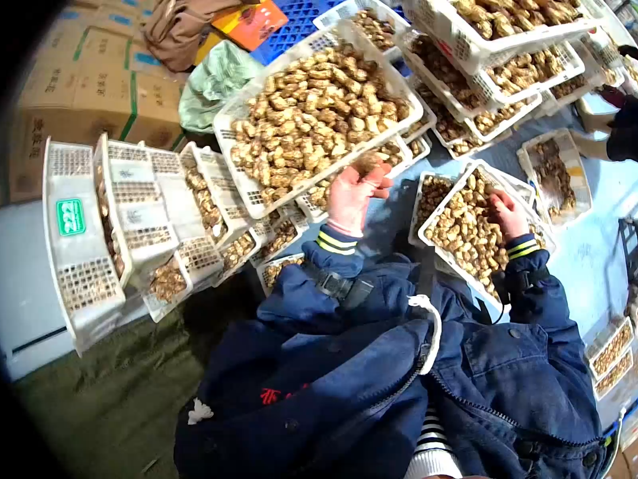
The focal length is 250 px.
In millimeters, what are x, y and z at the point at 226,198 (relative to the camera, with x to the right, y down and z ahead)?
(-290, -123, 716)

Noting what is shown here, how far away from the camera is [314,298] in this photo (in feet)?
1.13

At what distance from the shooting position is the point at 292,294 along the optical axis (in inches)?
13.48

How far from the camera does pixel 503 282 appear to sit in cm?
35.5

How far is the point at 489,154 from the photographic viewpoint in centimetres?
94.4

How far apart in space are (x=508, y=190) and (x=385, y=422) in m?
0.85

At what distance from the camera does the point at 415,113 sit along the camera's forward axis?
1.385 ft

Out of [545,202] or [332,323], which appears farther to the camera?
[545,202]

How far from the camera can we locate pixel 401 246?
129.6 centimetres

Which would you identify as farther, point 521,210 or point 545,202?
point 545,202

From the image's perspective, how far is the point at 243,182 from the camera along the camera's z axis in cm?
62.2

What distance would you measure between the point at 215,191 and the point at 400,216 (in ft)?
3.00

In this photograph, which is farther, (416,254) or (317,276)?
(416,254)

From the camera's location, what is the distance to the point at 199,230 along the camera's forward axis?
62.6 centimetres

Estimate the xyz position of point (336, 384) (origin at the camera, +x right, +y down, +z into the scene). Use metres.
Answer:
(0.010, 0.108, 0.159)

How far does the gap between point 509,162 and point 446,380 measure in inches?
51.09

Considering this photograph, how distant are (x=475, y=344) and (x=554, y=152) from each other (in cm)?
135.3

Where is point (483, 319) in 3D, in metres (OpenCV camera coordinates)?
(0.343, 0.174, 0.415)

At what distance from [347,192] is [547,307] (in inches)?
15.36

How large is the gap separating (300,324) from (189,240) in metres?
0.42

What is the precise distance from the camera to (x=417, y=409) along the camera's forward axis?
0.14 metres
